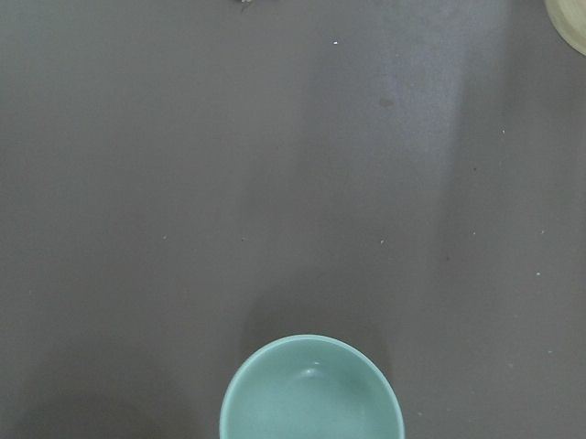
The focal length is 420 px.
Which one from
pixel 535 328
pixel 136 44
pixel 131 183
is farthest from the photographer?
pixel 136 44

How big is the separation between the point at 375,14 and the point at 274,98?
0.134 metres

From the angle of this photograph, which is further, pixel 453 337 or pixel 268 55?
pixel 268 55

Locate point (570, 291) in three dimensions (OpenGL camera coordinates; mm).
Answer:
(235, -62, -358)

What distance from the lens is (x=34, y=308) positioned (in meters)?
0.413

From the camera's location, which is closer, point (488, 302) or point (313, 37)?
point (488, 302)

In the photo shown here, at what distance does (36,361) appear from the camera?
15.84 inches

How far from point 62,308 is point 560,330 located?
45.1cm

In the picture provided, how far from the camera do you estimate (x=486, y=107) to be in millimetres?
395

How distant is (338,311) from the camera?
37.8cm

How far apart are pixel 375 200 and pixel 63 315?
31.8cm

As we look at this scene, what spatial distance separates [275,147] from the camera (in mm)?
413

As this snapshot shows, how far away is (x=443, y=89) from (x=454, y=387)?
27.0 cm

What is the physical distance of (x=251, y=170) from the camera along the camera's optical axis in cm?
41.2

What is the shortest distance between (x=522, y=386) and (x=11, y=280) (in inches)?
19.00

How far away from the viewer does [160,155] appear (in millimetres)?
426

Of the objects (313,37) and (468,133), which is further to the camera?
(313,37)

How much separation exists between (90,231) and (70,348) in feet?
0.370

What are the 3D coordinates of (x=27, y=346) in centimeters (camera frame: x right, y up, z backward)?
(-25.7, -12.4, -40.6)

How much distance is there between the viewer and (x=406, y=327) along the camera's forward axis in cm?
36.9

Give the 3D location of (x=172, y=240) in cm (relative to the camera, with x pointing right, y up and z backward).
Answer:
(-11.7, -2.2, -40.8)

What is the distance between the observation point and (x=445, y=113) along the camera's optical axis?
1.308ft

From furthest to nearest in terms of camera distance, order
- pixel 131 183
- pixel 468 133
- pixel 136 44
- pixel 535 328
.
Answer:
pixel 136 44
pixel 131 183
pixel 468 133
pixel 535 328
